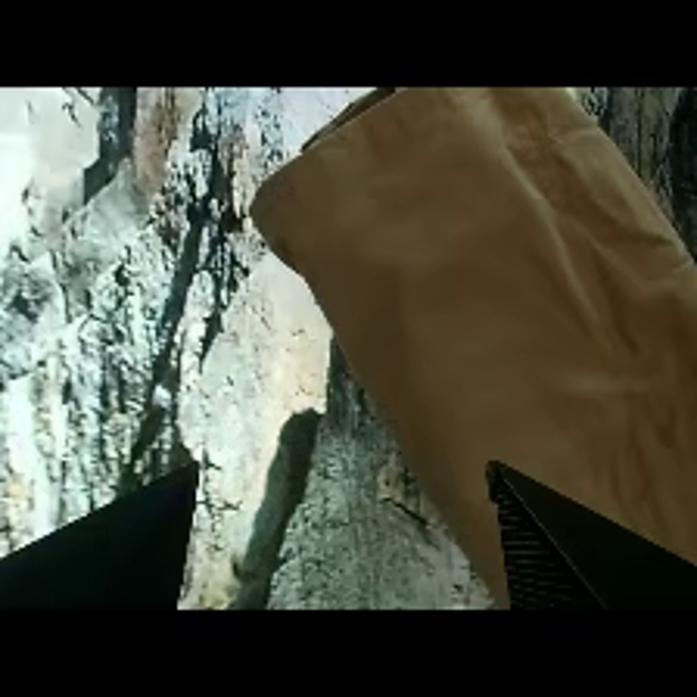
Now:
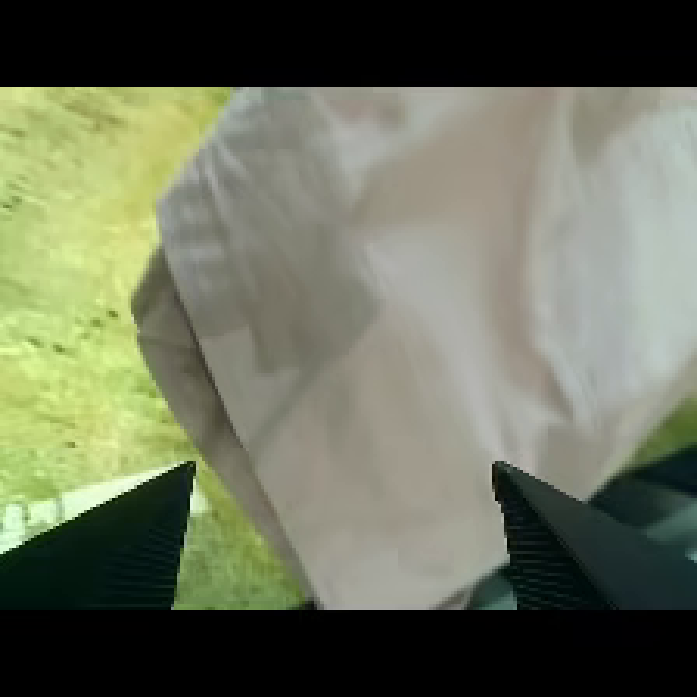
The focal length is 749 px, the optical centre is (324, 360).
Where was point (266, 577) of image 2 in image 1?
out of view
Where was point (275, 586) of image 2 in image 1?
out of view
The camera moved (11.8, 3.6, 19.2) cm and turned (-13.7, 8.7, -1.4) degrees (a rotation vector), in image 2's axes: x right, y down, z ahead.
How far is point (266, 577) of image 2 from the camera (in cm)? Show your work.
Match in image 1: out of view, so can't triangulate
Depth ≈ 30.0 cm
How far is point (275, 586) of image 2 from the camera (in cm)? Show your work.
Match in image 1: out of view, so can't triangulate
Depth ≈ 30.3 cm
